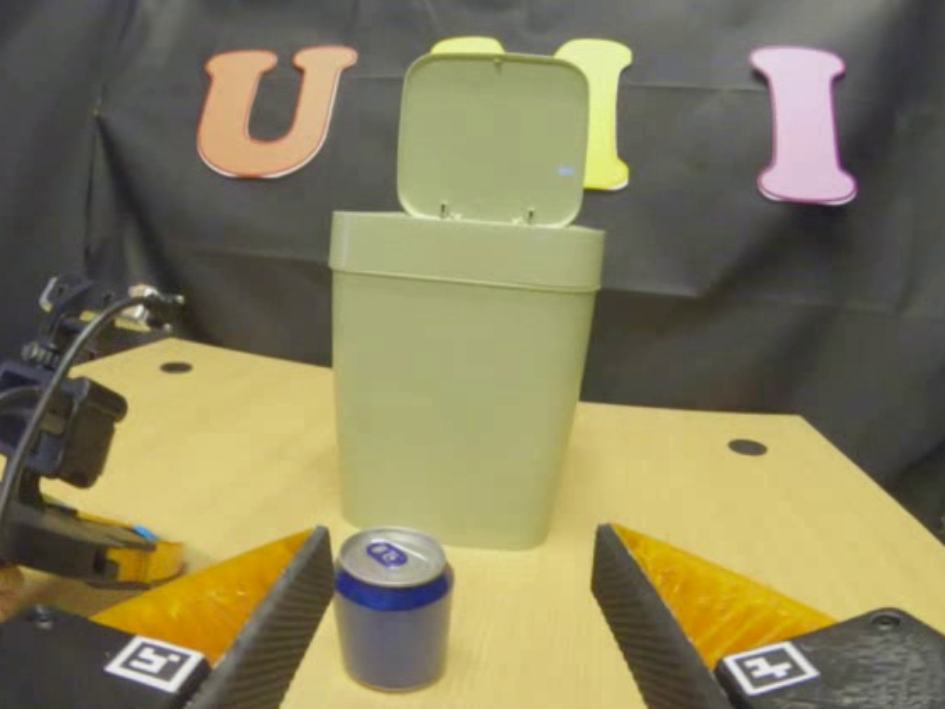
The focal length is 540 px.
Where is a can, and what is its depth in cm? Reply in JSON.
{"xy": [393, 608], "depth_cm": 22.3}
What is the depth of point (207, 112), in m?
0.899
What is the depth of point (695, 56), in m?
0.754
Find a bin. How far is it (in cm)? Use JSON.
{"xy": [464, 378], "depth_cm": 38.2}
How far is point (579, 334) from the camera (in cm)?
37.7
